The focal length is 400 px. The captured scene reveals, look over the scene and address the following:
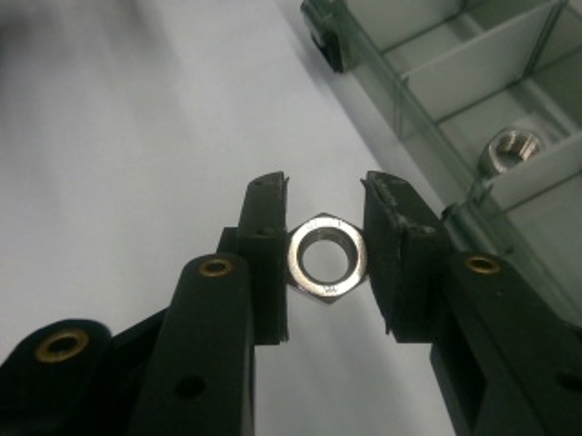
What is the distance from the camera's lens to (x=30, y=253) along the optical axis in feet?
0.639

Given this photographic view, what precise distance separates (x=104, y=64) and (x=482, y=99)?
0.208 metres

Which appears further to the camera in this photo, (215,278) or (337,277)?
(337,277)

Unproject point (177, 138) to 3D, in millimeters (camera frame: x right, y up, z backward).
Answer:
(-58, 40, -202)

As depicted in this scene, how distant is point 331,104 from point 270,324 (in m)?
0.134

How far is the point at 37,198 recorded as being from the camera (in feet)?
0.679

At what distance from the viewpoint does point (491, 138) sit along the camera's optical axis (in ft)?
0.543

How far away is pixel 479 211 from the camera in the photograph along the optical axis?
0.120 metres

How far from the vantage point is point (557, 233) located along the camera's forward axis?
0.481ft

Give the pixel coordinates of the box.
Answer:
[550, 137]

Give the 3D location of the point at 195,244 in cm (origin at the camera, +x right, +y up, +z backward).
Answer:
(-4.3, -1.2, -17.7)

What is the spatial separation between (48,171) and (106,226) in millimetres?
54

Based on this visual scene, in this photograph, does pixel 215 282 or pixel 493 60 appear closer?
pixel 215 282

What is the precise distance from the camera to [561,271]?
0.465ft

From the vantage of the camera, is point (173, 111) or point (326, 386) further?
point (173, 111)

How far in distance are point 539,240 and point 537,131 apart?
47 mm

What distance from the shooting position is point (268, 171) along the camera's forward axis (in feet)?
0.602

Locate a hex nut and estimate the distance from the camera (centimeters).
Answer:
(328, 255), 16.3 centimeters

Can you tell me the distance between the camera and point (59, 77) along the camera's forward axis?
23.9 cm
